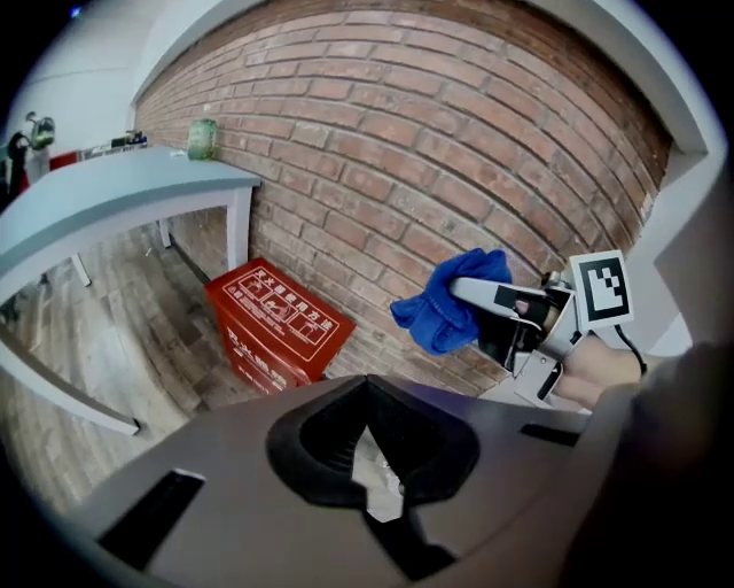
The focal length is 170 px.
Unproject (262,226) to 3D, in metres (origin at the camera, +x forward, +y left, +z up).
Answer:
(0.484, 0.336, 0.211)

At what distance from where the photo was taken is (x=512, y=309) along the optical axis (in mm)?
134

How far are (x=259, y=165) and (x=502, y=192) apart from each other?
0.609 m

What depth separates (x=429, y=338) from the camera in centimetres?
18.5

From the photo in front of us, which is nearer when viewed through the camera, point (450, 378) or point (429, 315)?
point (429, 315)

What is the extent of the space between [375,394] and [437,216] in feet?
1.085

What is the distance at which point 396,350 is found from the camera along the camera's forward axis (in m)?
0.510

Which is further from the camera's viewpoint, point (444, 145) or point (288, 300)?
point (288, 300)

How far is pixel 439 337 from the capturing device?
0.185m

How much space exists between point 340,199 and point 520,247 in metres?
0.395

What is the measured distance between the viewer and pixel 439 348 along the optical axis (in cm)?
18.6

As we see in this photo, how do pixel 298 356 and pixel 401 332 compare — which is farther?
pixel 401 332

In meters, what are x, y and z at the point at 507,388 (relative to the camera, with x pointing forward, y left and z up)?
(0.405, -0.429, -0.294)

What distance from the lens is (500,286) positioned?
0.143 meters

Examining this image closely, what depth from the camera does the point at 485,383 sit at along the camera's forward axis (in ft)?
1.449

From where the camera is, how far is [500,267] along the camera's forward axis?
16.2 cm

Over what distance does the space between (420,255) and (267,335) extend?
36.7 cm
